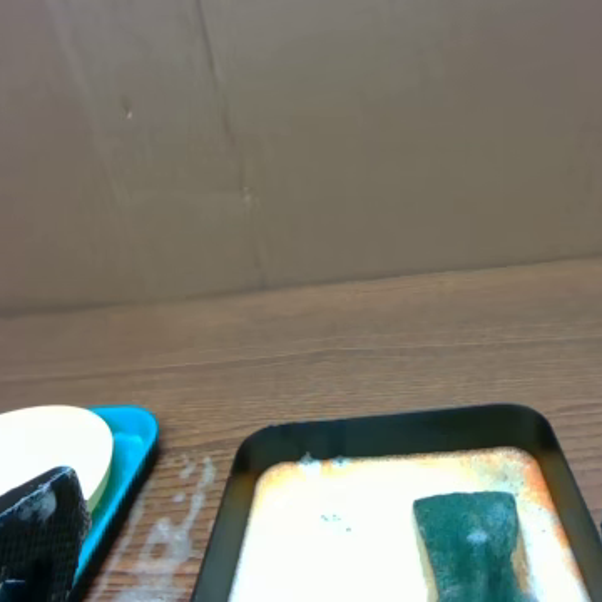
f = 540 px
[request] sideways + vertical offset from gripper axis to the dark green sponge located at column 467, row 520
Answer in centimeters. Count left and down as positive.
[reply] [-6.2, 14.1]
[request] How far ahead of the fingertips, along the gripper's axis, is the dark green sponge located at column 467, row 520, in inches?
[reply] 5.0
